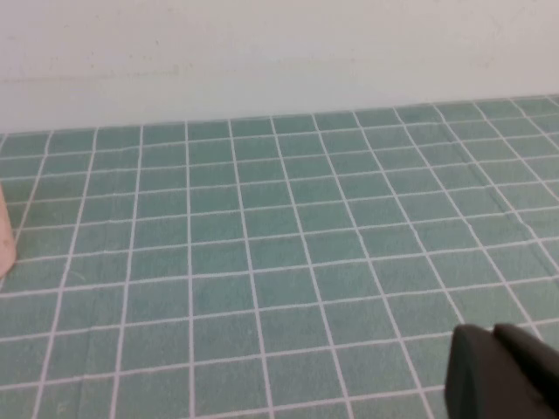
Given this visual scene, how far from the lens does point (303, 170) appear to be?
504mm

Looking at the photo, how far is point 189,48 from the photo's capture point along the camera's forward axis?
52.7 centimetres

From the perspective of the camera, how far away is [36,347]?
35.1cm

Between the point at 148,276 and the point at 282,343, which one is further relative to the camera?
the point at 148,276

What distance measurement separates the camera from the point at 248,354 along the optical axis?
348 millimetres

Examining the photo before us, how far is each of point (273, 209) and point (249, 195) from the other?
1.13 inches

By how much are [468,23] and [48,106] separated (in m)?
0.44

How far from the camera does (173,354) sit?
348 mm

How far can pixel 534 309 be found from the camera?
0.38 m

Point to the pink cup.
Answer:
(4, 236)

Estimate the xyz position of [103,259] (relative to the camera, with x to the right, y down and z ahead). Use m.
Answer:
(-0.132, 0.034, 0.412)

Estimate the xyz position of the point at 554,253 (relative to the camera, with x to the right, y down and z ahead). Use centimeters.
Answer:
(22.5, 3.0, 42.5)

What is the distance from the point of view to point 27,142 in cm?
53.3

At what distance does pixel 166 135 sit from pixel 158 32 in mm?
100

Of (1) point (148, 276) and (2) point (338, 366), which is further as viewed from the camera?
(1) point (148, 276)

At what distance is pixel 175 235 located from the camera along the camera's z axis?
43.4cm

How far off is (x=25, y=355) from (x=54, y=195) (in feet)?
0.56

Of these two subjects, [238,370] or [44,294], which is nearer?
[238,370]
